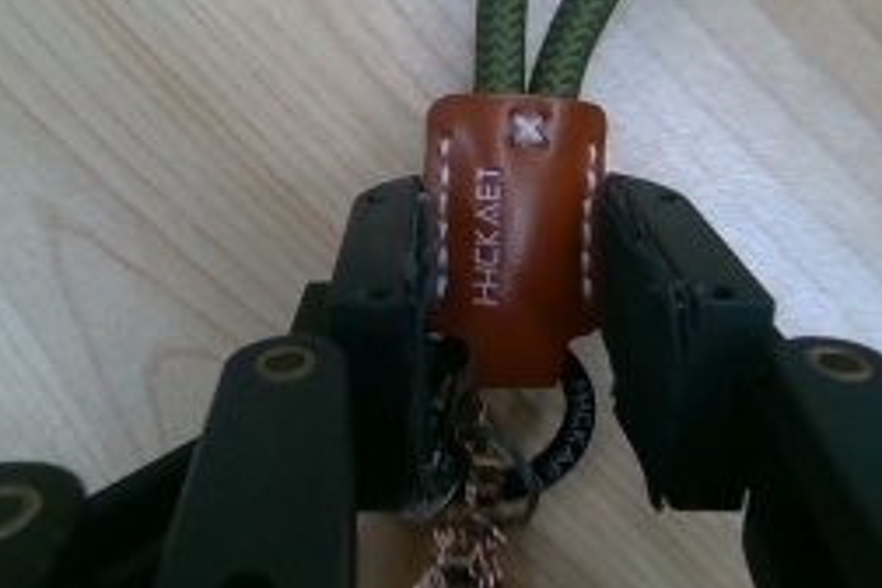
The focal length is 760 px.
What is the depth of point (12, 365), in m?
0.125
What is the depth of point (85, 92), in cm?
12.8
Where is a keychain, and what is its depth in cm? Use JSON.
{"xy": [516, 134], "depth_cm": 8.9}
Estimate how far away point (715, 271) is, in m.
0.076
